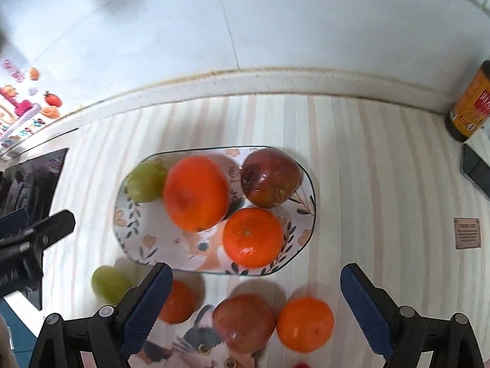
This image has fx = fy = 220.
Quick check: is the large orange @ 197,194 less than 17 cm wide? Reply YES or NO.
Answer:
YES
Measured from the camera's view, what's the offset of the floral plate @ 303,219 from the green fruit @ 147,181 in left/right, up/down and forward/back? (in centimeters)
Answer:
19.0 right; 4.5 down; 0.6 back
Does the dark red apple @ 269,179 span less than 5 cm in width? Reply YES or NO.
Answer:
NO
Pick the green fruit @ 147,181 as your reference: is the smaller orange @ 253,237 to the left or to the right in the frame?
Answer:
right
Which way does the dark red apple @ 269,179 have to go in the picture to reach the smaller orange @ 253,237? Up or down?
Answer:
down
